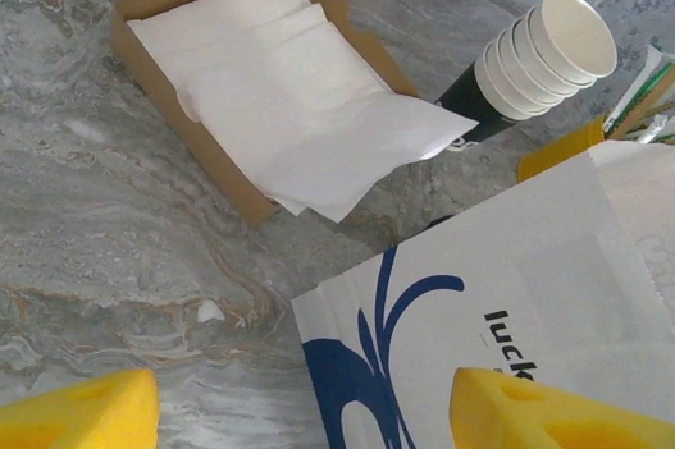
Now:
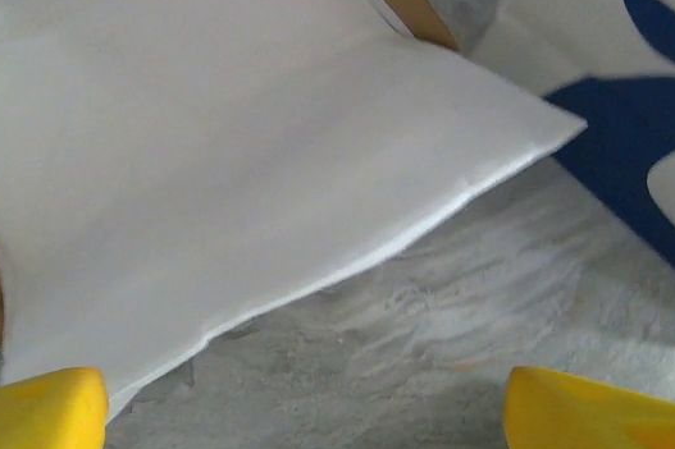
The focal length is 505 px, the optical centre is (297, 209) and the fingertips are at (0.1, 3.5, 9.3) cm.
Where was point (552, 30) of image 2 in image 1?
[334, 309]
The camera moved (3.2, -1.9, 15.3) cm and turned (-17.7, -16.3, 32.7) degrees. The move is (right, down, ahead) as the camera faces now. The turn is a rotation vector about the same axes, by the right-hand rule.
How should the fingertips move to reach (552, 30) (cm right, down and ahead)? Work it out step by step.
Same point in image 1: (334, 309)
Lens distortion: small
With the camera's turn undone = (334, 309) rotated by (17.7, 16.3, -32.7) degrees = (486, 79)
Shift in x = 486 − 552 = -66 px
Pixels from centre = 486 − 297 = 189 px
Depth = (focal length × move right − pixels from centre × move ahead) / shift = (505 × 3.2 − 189 × 15.3) / (-66) = (1616 − 2891.7) / (-66) = -1275.7 / (-66) = 19.3 cm
Right of the camera ≈ 10.0 cm
Down from the camera ≈ -6.9 cm
From the fingertips = (right, down, depth) − fingertips = (10.0, -6.9, 19.3) − (0.1, 3.5, 9.3) = (9.9, -10.4, 10.0) cm
Would the fingertips close on that exact spot? no
